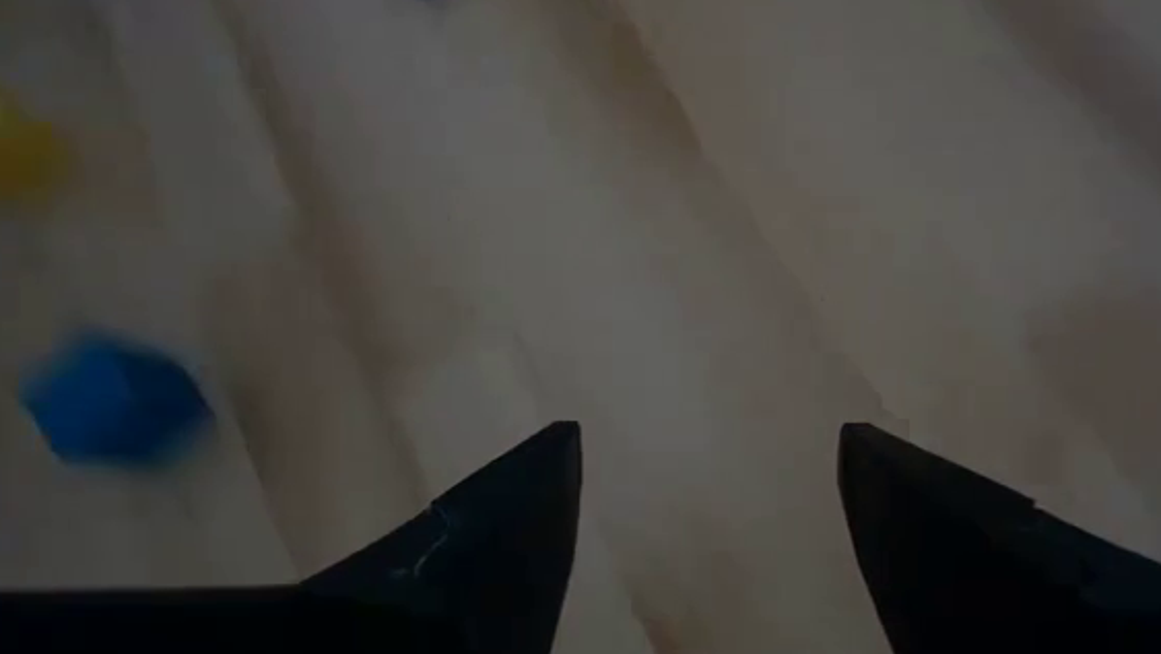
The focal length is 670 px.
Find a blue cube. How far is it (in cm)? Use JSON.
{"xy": [112, 399], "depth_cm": 20.7}
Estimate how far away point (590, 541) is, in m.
0.204
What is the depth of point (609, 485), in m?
0.208
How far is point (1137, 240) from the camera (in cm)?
20.6
